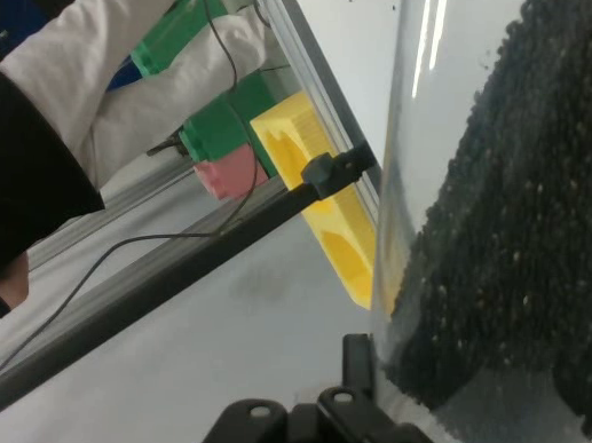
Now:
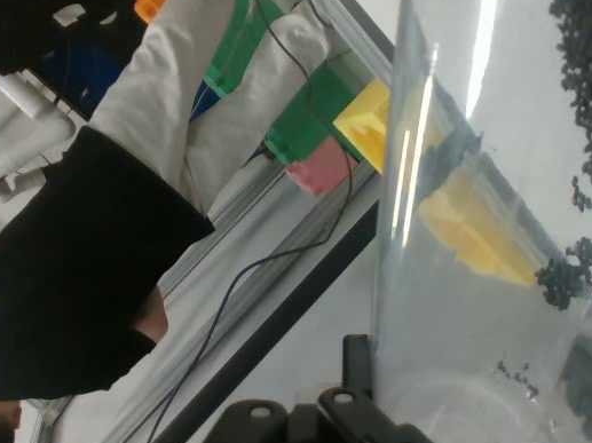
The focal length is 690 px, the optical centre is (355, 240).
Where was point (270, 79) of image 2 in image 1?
[199, 72]
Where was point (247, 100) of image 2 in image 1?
[171, 86]
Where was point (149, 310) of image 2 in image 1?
[12, 274]
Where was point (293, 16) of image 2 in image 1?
[237, 18]
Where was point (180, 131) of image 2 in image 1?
[93, 98]
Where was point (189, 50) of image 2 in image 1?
[123, 22]
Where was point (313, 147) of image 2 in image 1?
[227, 150]
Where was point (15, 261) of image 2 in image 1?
out of view
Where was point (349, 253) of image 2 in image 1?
[234, 245]
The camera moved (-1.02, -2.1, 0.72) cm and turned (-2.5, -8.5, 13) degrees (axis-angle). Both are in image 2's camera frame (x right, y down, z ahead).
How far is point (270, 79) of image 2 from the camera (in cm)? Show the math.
Same point in image 1: (199, 72)
Lens distortion: small
With the camera's turn undone = (199, 72) rotated by (2.5, 8.5, -13) degrees = (266, 72)
Disparity in y = 72 - 79 = -7 px, too small to triangulate
Depth by eye ≈ 189.9 cm
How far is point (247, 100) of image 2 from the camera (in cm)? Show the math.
Same point in image 1: (171, 86)
Lens distortion: small
With the camera's turn undone = (171, 86) rotated by (2.5, 8.5, -13) degrees = (243, 93)
Disparity in y = 93 - 100 = -7 px, too small to triangulate
Depth by eye ≈ 188.5 cm
